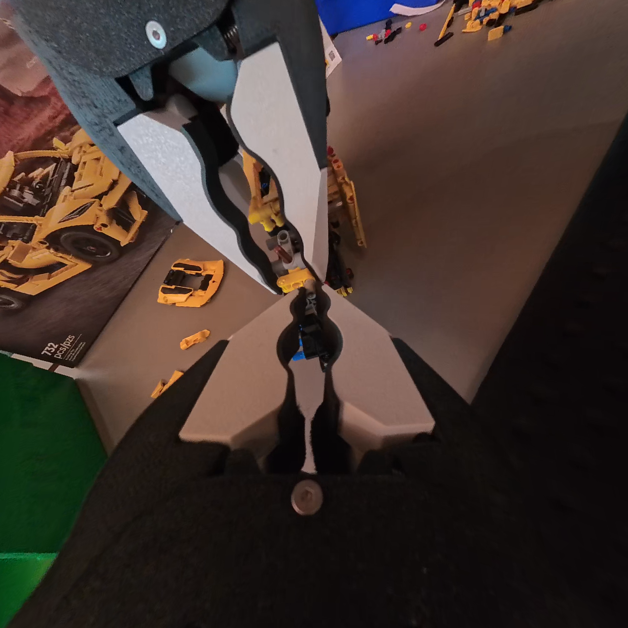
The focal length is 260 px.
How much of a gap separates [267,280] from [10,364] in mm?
373

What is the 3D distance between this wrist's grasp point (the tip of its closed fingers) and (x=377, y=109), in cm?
35.7

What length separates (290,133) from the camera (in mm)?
100

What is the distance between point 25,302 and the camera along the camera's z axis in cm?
33.5

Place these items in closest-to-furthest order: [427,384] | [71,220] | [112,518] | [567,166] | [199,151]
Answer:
[112,518] < [427,384] < [199,151] < [567,166] < [71,220]

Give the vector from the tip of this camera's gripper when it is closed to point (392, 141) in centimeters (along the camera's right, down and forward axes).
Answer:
(9.7, -19.8, 17.2)

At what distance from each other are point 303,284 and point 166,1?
11.3 cm

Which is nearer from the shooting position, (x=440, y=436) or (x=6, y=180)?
(x=440, y=436)

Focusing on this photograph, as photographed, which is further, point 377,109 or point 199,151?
point 377,109

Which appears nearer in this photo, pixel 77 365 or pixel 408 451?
pixel 408 451

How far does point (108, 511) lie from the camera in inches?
2.01

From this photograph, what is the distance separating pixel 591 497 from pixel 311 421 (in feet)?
0.526

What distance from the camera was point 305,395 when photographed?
227mm

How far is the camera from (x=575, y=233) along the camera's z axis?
0.184 metres

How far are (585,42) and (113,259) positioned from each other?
2.054ft

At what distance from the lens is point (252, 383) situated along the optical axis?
0.256ft

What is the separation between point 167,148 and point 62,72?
0.036 m

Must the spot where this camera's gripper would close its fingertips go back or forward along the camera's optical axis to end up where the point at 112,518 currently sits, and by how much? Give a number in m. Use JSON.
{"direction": "back", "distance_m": 0.103}

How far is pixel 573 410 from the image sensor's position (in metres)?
0.139

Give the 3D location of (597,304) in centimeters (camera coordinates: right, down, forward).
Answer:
(16.7, -0.5, 15.5)

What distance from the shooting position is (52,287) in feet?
1.157

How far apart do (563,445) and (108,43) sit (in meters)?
0.250

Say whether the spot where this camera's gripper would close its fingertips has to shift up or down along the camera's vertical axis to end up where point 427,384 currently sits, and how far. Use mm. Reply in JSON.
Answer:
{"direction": "down", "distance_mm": 35}

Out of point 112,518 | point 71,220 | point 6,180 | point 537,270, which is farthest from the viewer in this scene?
point 71,220

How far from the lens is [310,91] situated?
91 mm

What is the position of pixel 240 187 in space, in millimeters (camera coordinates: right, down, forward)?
(-44, -76, 158)

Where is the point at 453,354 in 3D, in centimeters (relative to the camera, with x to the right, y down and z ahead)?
(10.2, 3.0, 19.3)
